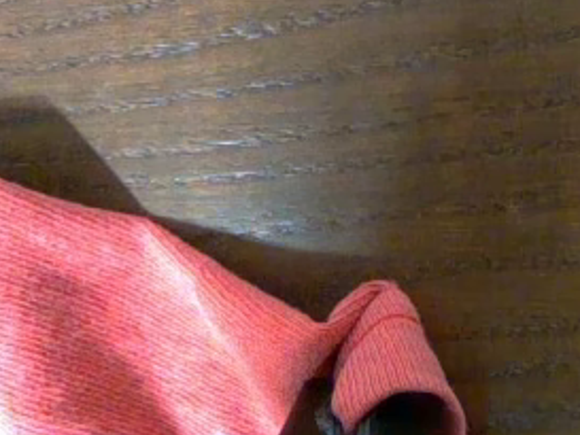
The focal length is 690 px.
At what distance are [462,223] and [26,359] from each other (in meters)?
0.07

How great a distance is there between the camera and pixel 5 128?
108 millimetres

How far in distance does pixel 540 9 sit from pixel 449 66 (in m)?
0.01

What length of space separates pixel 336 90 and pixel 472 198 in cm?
2.3

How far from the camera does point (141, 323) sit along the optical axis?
10.4cm

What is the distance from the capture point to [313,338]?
0.10m

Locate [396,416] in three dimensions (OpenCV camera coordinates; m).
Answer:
(0.012, 0.023, 0.080)

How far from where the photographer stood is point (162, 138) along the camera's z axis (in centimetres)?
10.1

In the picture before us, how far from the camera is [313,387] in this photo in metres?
0.09

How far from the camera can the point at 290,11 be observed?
0.304 ft

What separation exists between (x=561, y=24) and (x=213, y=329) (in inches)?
2.47

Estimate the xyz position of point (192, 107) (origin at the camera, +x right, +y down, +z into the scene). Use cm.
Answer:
(-1.4, -1.6, 9.9)

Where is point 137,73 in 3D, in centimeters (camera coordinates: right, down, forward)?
(-2.2, -2.1, 10.0)

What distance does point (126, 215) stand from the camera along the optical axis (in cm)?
10.4

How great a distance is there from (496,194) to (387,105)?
0.061 ft

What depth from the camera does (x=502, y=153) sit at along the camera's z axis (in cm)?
8.9

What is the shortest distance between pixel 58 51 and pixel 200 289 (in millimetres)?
41

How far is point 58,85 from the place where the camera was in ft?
0.34
